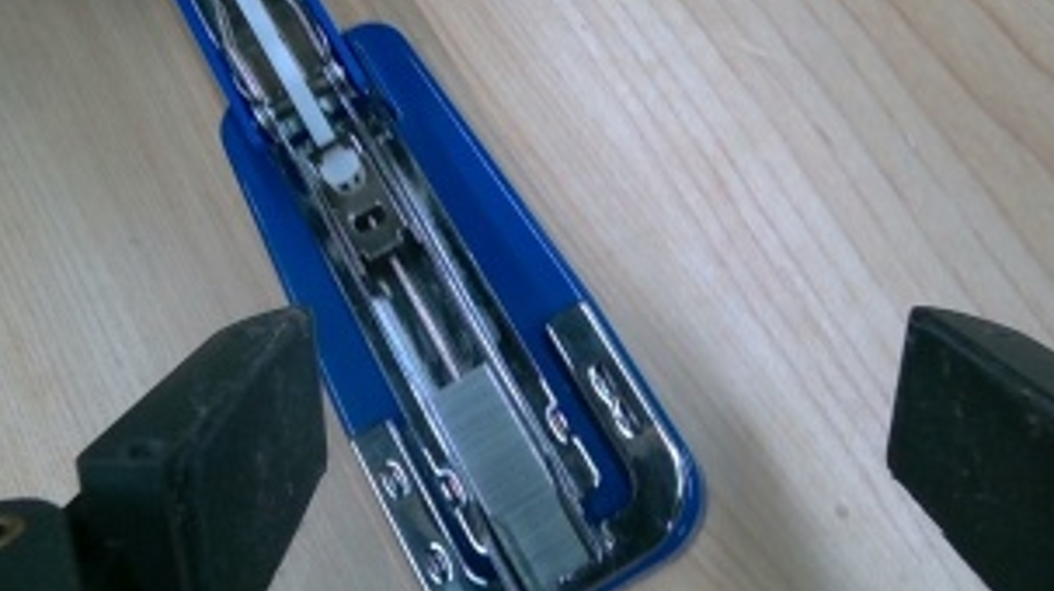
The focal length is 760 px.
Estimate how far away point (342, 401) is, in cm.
15.1
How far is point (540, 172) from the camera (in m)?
0.170
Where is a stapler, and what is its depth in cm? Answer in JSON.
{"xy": [520, 453], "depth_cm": 14.1}
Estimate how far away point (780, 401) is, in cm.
15.3
